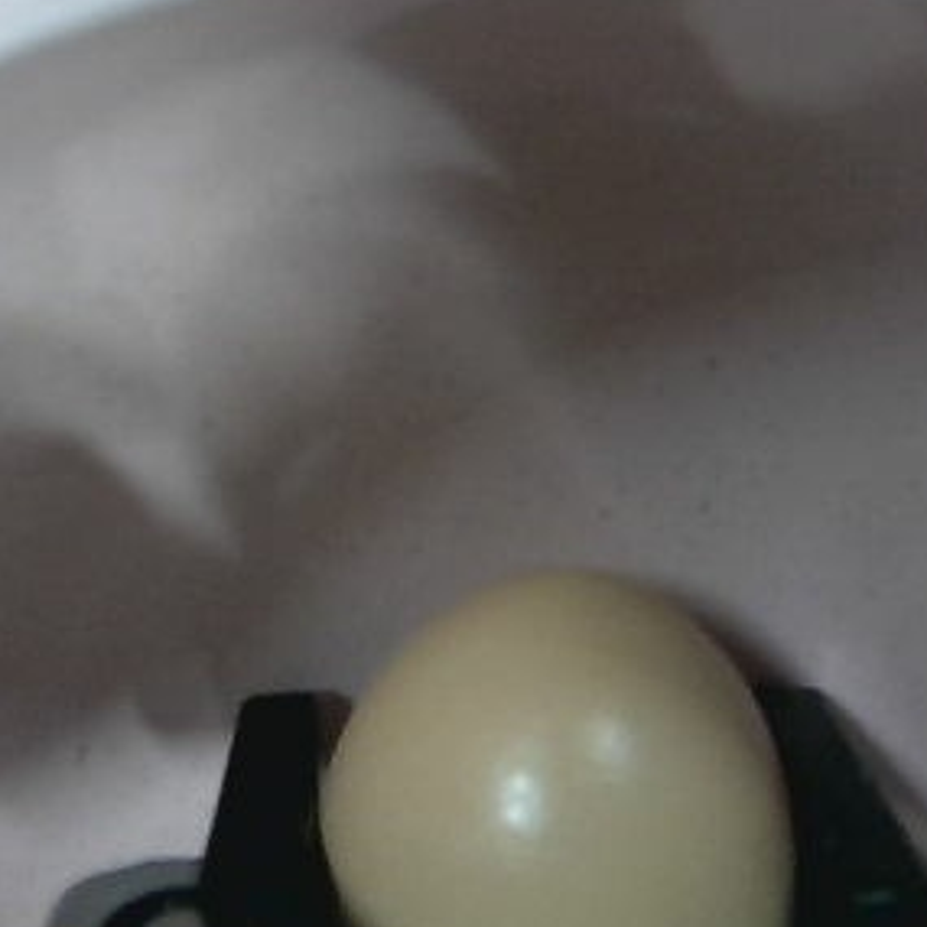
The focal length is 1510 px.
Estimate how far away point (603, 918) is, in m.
0.12
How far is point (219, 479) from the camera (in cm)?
14.5
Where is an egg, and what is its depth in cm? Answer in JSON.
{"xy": [551, 811], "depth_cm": 12.1}
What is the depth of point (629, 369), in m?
0.14
